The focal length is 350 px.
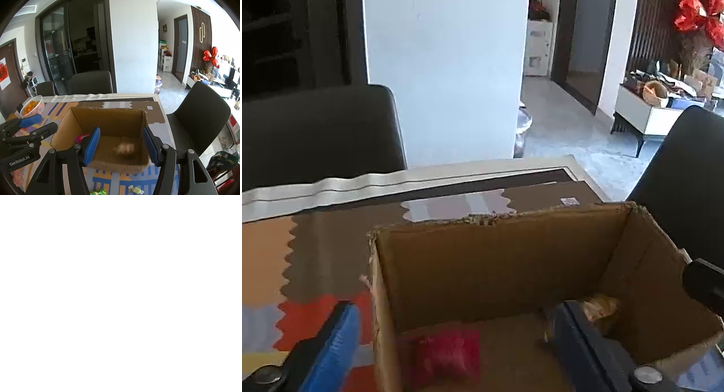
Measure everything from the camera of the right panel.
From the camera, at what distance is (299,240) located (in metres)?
0.435

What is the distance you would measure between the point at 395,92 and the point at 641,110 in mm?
1651

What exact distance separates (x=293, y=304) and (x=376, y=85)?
1.481 feet

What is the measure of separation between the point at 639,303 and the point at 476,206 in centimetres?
29.0

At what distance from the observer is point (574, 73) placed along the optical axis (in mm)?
3499

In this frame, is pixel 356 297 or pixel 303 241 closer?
pixel 356 297

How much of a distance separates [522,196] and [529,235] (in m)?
0.271

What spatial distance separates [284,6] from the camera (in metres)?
2.148

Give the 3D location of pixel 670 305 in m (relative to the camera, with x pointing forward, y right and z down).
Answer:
(0.256, 0.161, 0.089)

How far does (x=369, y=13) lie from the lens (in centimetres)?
104.0

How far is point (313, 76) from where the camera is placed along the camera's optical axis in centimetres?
133.6

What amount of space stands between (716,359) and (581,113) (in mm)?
2711

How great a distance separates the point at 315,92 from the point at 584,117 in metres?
2.500

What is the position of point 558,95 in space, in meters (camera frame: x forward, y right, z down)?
(3.132, 0.713, -0.937)

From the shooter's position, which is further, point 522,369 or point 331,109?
point 331,109

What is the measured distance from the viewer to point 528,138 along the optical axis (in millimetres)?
2357

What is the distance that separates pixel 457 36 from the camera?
1185mm

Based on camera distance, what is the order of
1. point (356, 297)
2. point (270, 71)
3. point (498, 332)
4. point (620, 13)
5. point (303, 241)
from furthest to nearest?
point (270, 71) > point (620, 13) > point (303, 241) > point (356, 297) > point (498, 332)

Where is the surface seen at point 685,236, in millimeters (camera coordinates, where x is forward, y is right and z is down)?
(695, 459, 84)

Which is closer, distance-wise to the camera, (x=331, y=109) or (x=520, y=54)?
(x=331, y=109)

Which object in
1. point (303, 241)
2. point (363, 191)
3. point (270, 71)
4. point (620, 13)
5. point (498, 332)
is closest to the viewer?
point (498, 332)

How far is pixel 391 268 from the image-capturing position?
10.59 inches

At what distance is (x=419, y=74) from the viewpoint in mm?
1233
